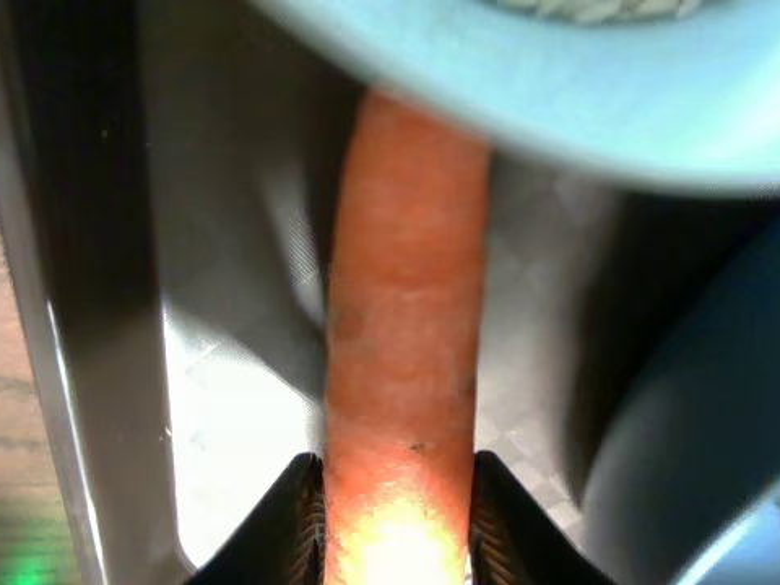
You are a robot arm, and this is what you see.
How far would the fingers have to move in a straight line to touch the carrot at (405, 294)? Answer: That's about 40 mm.
